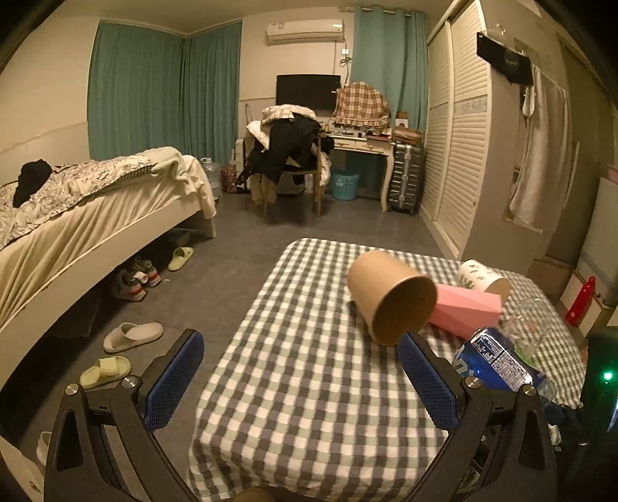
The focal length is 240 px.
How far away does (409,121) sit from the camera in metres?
2.058

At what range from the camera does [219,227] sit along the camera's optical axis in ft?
5.909

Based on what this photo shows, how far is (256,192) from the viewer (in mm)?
1970

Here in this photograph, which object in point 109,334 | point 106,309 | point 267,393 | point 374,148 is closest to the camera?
point 267,393

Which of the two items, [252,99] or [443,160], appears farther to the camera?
[252,99]

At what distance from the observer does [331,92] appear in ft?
6.869

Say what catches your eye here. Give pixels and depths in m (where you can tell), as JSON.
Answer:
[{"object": "wardrobe", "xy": [460, 155], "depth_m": 1.290}, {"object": "brown paper cup", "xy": [390, 297]}, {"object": "bed", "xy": [77, 216]}]

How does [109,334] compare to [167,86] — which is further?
[167,86]

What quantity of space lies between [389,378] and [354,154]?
2.561m

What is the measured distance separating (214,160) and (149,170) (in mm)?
2341

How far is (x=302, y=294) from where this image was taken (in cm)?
31.4

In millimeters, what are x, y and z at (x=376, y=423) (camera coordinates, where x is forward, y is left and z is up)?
(163, -65, -137)

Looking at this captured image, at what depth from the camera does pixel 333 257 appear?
0.406 m

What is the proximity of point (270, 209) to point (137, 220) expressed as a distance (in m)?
1.379

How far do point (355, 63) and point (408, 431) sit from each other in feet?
9.743

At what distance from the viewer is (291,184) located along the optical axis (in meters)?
2.315

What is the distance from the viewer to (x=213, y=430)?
0.152m

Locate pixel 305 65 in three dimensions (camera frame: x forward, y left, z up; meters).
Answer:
(2.015, -0.057, 2.272)
